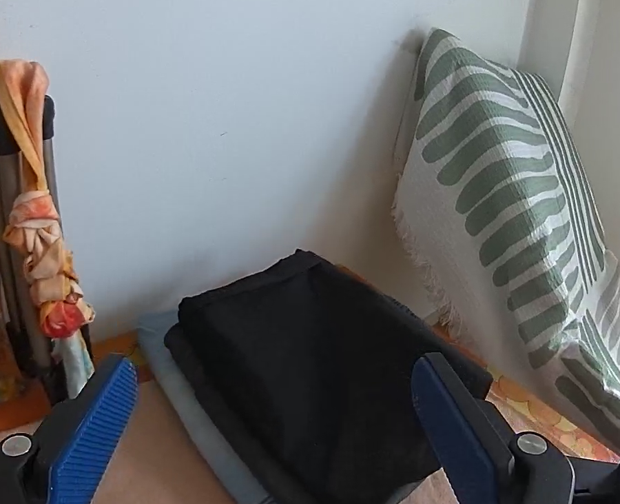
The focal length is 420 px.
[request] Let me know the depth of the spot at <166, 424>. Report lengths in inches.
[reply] 14.8 inches
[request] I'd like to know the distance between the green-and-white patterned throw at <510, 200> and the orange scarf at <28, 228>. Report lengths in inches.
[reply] 22.8 inches
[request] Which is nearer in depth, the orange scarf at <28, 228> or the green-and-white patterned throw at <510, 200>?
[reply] the orange scarf
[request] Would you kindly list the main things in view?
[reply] Folded dark and light blue fabric, a patterned throw, a knotted scarf on a handle, gripper jaws, a wall
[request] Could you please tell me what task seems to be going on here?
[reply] The gripper seems to be handling or stacking folded clothes.
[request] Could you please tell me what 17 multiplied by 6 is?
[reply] 102
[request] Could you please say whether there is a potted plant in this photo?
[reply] No, there is no potted plant in view.
